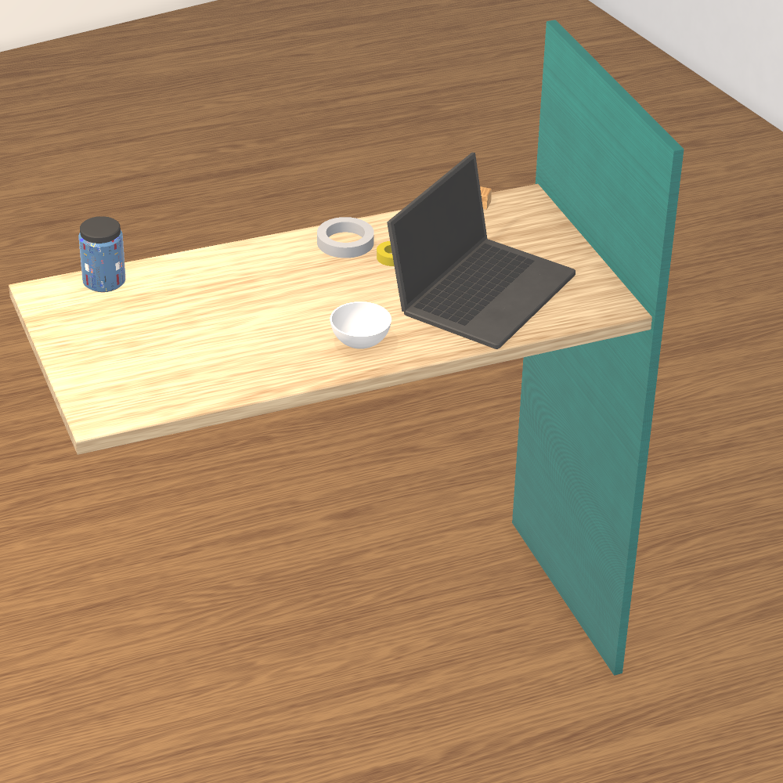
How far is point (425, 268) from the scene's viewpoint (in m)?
3.845

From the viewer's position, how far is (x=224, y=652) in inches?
173.63

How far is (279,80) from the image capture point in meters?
6.489

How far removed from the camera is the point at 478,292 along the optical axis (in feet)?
12.681

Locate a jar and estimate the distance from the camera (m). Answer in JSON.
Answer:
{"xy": [102, 254], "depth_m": 3.808}

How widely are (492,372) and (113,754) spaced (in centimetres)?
157.2

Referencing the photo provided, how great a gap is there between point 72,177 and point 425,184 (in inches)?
40.66

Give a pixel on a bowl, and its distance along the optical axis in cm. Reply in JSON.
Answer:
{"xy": [360, 324], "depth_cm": 377.6}

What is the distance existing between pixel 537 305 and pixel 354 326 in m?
0.349

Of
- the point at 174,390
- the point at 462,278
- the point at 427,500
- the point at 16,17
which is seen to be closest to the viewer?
the point at 174,390

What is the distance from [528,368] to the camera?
4476 millimetres

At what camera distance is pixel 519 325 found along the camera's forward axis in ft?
12.411

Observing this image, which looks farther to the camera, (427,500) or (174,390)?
(427,500)

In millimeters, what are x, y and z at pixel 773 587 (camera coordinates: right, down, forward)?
(860, 441, 4608)

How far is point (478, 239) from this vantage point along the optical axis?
3991mm

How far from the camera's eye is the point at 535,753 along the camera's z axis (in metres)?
4.189

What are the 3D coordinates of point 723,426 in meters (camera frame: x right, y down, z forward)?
(0.825, 0.086, 5.083)

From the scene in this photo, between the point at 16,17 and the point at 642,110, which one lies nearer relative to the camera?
the point at 642,110

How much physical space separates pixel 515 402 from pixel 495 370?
0.140 metres
